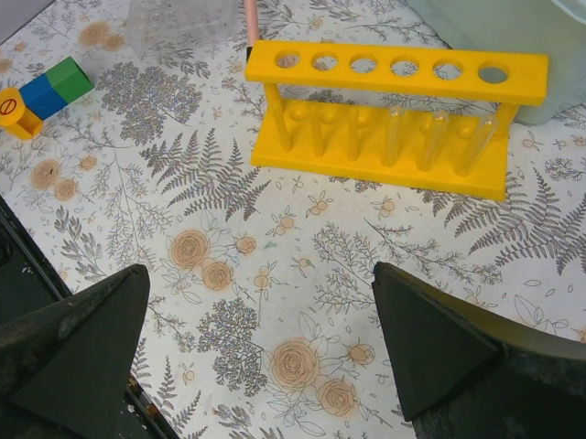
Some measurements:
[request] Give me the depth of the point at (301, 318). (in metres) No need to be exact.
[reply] ~0.34 m
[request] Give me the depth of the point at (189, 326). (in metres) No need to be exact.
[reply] ~0.35 m
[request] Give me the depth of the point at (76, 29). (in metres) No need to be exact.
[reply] ~0.53 m
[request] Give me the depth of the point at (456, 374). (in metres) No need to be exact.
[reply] ~0.09 m
